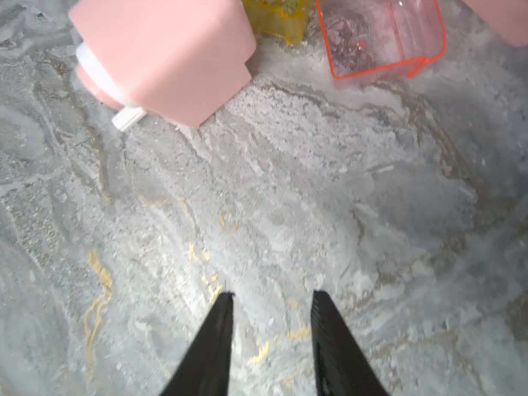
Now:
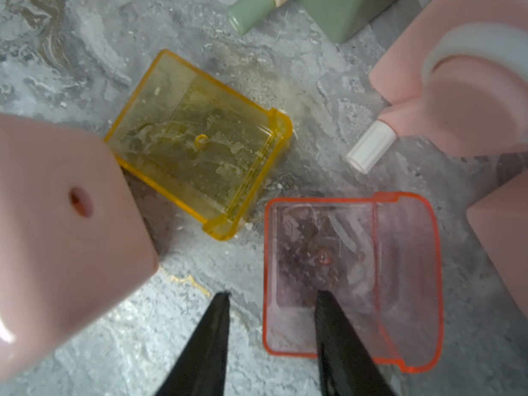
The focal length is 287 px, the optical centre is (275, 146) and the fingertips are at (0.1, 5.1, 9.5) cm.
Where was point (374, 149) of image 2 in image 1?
out of view
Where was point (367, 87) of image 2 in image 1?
out of view
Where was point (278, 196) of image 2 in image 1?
[320, 19]
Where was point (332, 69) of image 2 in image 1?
out of view
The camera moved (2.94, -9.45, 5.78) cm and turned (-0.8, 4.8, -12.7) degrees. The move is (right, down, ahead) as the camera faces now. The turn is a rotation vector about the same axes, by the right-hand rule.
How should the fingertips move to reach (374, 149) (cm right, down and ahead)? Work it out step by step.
Same point in image 1: out of view, so can't triangulate
Depth by eye: about 11.6 cm
Right of the camera = (x - centre x) * depth / focal length = (374 - 275) * 11.6 / 287 = 4.0 cm
Down from the camera = (y - centre y) * depth / focal length = (149 - 146) * 11.6 / 287 = 0.1 cm
From the fingertips = (right, down, depth) - fingertips = (4.0, 0.1, 11.6) - (0.1, 5.1, 9.5) = (3.9, -5.0, 2.1) cm
Between the fingers? no
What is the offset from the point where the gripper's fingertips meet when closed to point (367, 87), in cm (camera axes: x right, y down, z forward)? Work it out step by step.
Same point in image 1: out of view, so can't triangulate
Depth by eye: about 13.8 cm
Right of the camera: about 4.4 cm
Down from the camera: about -2.6 cm
From the fingertips = (right, down, depth) - fingertips = (4.4, -2.6, 13.8) - (0.1, 5.1, 9.5) = (4.3, -7.7, 4.3) cm
Between the fingers? no
